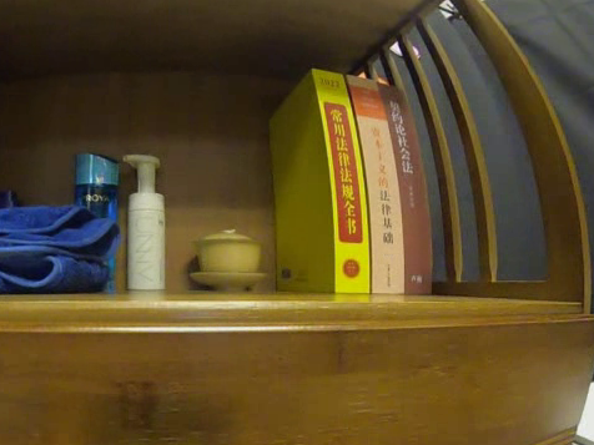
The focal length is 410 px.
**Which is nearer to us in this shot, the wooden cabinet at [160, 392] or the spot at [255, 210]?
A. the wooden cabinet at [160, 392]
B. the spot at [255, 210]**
A. the wooden cabinet at [160, 392]

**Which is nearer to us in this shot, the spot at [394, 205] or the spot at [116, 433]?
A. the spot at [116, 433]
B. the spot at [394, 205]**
A. the spot at [116, 433]

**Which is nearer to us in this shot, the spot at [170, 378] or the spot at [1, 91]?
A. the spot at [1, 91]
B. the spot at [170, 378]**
B. the spot at [170, 378]

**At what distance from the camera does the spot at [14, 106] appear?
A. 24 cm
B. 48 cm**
B. 48 cm

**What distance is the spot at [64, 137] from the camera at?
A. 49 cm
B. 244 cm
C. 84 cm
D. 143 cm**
A. 49 cm

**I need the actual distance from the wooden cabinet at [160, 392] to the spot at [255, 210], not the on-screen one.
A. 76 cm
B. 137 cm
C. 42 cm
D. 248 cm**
C. 42 cm

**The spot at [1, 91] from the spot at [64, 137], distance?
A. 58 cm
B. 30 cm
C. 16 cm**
C. 16 cm

